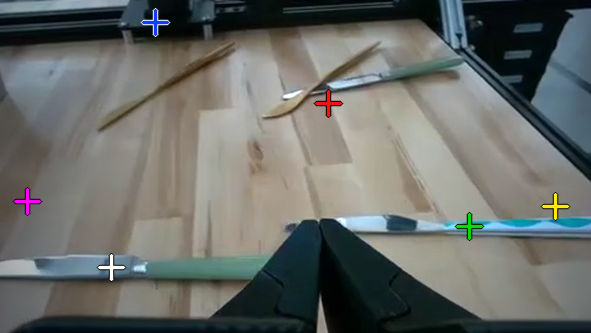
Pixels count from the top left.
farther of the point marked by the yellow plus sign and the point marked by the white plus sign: the point marked by the yellow plus sign
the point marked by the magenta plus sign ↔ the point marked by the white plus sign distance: 10.9 centimetres
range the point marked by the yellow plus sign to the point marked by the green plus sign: 7.6 centimetres
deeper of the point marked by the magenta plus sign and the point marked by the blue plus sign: the point marked by the blue plus sign
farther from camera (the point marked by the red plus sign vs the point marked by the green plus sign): the point marked by the red plus sign
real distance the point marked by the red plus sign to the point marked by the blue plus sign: 27.7 centimetres
